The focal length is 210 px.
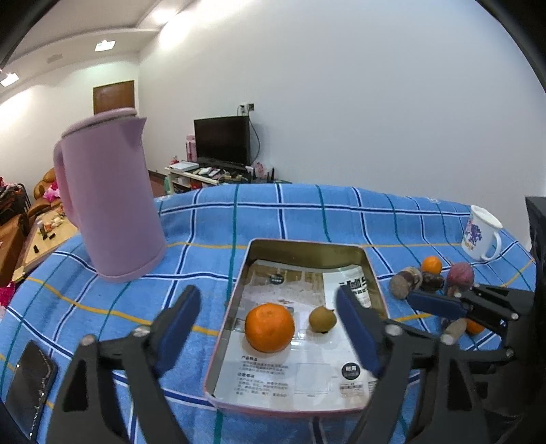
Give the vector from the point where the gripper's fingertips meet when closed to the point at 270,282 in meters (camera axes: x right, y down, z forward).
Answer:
(0.005, 0.027, 0.131)

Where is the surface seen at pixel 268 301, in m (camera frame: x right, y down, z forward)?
(0.002, 0.079, 0.236)

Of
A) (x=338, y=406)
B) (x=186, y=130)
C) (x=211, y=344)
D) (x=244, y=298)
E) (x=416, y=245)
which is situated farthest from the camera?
(x=186, y=130)

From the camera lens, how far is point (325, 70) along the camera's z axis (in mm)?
1073

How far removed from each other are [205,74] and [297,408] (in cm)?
254.1

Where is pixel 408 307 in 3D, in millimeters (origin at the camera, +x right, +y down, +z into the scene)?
(184, 95, 213)

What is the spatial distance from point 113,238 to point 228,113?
1.931m

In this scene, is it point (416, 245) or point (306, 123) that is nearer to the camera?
point (416, 245)

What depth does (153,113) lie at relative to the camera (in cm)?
266.0

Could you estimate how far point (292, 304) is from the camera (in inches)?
9.10

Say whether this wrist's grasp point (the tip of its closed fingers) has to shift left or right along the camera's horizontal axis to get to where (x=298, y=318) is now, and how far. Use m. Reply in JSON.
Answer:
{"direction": "right", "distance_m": 0.034}

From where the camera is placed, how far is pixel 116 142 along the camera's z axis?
181 mm

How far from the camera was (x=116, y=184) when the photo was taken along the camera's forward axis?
20.1cm

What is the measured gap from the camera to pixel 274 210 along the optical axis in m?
0.361

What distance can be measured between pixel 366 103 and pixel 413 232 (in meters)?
1.119

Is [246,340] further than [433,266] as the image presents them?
No

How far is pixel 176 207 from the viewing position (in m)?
0.367

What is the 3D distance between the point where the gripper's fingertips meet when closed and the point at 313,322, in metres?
0.092

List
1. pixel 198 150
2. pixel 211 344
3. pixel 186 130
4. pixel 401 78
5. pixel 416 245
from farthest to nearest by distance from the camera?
pixel 186 130 → pixel 198 150 → pixel 401 78 → pixel 416 245 → pixel 211 344

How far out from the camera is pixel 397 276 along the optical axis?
0.753 feet

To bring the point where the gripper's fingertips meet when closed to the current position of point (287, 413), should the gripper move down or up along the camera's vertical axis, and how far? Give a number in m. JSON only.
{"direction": "down", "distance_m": 0.080}

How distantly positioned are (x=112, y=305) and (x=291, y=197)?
338 mm

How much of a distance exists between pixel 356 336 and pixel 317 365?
0.361 feet

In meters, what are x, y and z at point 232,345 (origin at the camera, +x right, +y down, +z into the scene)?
(-0.034, 0.110, 0.182)

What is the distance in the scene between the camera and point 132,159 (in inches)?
8.31

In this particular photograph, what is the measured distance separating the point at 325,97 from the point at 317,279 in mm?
1400

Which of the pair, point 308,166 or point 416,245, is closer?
point 416,245
